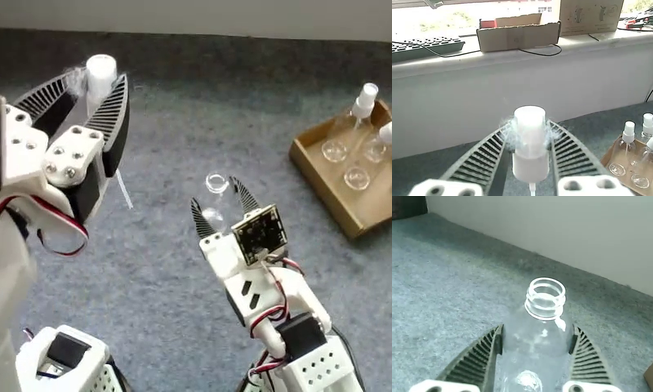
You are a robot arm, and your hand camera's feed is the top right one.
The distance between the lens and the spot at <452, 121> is 21.0 in.
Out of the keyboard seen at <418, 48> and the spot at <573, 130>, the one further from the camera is the spot at <573, 130>.
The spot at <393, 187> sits 18.6 in from the camera.
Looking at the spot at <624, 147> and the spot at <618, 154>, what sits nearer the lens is the spot at <624, 147>.
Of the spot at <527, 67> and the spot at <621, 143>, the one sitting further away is the spot at <527, 67>.
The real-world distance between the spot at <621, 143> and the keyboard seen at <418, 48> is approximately 18.7 in.
